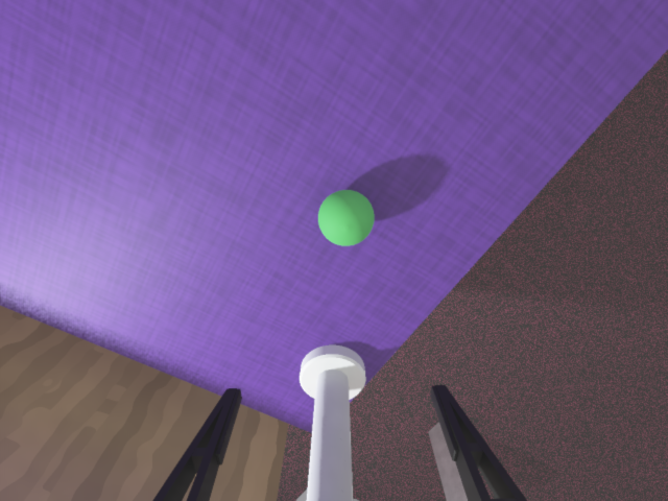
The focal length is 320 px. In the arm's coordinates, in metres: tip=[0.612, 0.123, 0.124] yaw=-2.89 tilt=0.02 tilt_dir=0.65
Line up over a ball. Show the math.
Ball: pixel (346, 217)
Spot straight below the gripper: (338, 211)
Error right in the picture ~ 0.007 m
Error up in the picture ~ -0.005 m
Picture right, in the arm's axes = (cos(yaw), sin(yaw)) = (cos(-2.89), sin(-2.89)) = (-0.969, -0.249)
Picture up, in the arm's axes = (-sin(yaw), cos(yaw)) = (0.249, -0.969)
Move = error right * picture right + error up * picture up = 0.007 * (-0.969, -0.249) + (-0.005) * (0.249, -0.969) = (-0.008, 0.003) m
New position = tip + move = (0.612, 0.123) + (-0.008, 0.003) = (0.604, 0.126) m
Distance to move = sqrt((-0.008)**2 + 0.003**2) = 0.009 m
Lined up before the move (within 0.02 m)? 0.009 < 0.02, so yes
